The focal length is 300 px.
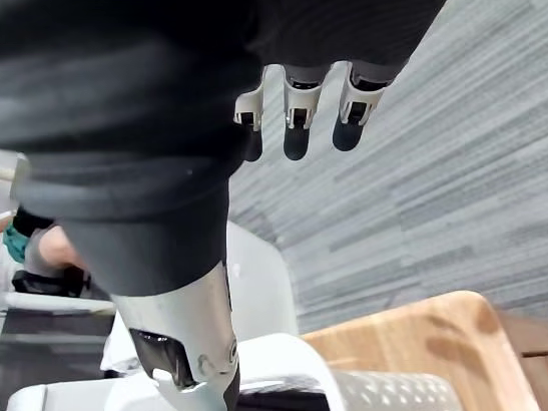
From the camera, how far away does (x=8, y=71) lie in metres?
0.043

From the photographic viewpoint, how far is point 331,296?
3.160 feet

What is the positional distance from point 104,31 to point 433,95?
1.018 metres

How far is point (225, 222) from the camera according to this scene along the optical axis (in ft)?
0.257

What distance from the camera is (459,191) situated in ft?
2.482

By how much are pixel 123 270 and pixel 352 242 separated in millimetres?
943

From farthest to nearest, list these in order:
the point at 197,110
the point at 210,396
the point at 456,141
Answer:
1. the point at 456,141
2. the point at 210,396
3. the point at 197,110

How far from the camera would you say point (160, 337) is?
71 millimetres

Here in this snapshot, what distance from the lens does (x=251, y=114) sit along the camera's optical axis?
0.521 ft

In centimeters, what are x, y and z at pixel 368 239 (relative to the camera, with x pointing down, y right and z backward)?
(10.2, 28.4, -91.4)

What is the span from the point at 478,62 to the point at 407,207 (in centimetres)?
40.8

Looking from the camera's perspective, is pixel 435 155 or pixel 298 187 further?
pixel 298 187

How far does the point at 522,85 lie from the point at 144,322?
3.082 ft

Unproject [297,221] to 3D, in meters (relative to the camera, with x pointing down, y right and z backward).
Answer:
(0.063, 0.092, -1.206)

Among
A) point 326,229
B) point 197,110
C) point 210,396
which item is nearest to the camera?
point 197,110

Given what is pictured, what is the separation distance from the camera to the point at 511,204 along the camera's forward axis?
0.666m

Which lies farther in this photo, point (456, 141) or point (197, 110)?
point (456, 141)

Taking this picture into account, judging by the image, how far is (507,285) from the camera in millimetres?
625

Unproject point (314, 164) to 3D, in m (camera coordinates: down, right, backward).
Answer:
(-0.161, 0.160, -1.226)

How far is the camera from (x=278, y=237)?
1.278 meters

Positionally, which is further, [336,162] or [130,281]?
[336,162]

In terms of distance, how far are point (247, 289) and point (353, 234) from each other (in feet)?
1.242

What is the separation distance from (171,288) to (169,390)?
1.42 inches
